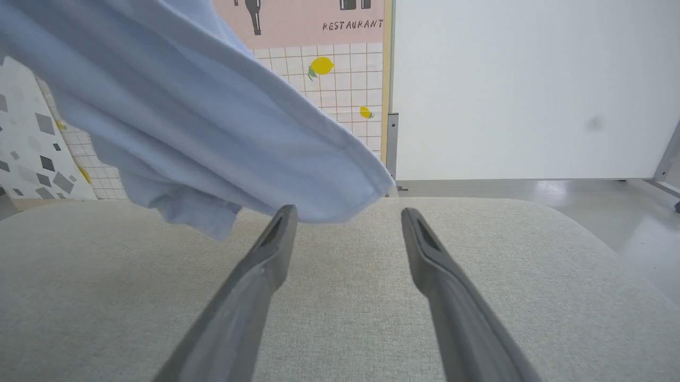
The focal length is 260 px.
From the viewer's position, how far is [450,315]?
69mm

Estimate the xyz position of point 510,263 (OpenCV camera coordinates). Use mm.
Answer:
(197, 86, 298)

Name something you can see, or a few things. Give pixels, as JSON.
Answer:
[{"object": "shirt", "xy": [186, 116]}]

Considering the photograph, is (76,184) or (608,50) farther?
(76,184)

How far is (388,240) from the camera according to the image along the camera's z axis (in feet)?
1.131

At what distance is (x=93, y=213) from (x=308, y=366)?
0.499 m

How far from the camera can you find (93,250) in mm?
352

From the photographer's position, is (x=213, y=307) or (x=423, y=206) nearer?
(x=213, y=307)

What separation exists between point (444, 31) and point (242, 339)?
1.084 meters

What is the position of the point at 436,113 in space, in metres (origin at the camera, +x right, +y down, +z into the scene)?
(0.379, -0.298, 1.021)

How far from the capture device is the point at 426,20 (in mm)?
881

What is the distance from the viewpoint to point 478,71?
0.938 meters

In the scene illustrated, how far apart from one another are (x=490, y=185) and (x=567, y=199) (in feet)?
0.970

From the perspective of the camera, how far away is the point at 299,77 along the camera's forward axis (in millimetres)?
834

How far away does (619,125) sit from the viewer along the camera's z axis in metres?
0.967

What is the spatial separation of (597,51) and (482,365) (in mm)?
1295

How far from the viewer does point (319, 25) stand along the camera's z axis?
2.508 feet

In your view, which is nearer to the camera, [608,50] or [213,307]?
[213,307]
